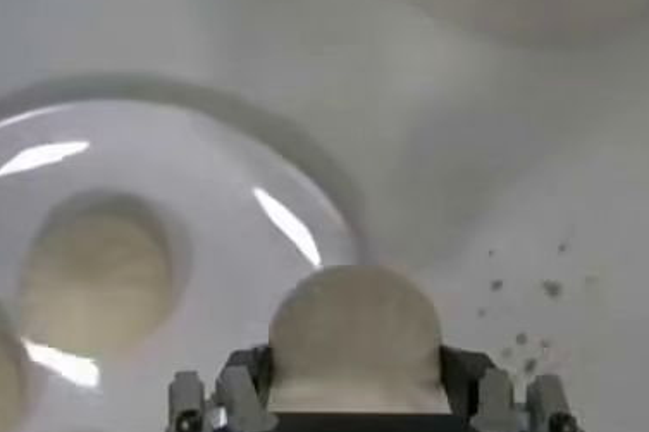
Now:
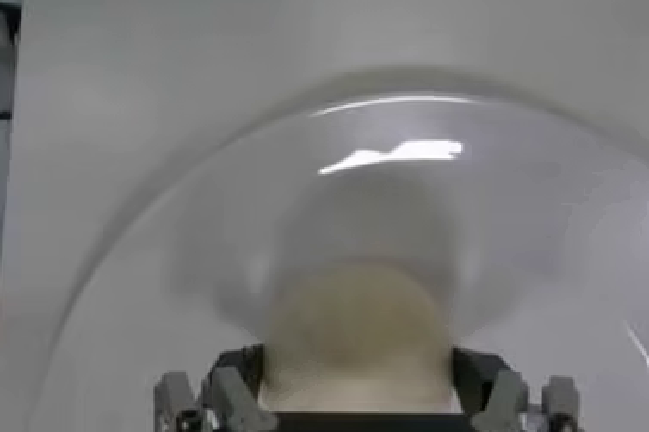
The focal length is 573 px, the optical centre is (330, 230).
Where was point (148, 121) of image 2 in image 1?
[7, 61]
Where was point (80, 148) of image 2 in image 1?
out of view
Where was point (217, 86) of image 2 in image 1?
[70, 54]
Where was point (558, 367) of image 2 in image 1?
[245, 329]
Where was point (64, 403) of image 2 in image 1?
out of view
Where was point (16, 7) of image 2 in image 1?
out of view
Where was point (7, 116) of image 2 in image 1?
out of view
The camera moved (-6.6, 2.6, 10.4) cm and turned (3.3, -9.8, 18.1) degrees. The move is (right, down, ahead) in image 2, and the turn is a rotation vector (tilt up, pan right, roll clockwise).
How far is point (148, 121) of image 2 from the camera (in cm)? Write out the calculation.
Same point in image 1: (7, 61)
Lens distortion: small
Without the rotation = (7, 61) rotated by (-3.3, 9.8, -18.1) degrees = (100, 192)
Parallax in y = 192 - 121 = 71 px
Pixels from centre = 192 - 230 = -38 px
Depth = (focal length * move down - pixels from centre * move ahead) / parallax = (573 * 2.6 - (-38) * 10.4) / 71 = (1489.8 - (-395.2)) / 71 = 1885 / 71 = 26.5 cm
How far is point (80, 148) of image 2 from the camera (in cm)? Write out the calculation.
Same point in image 1: out of view, so can't triangulate
Depth by eye: about 26.5 cm
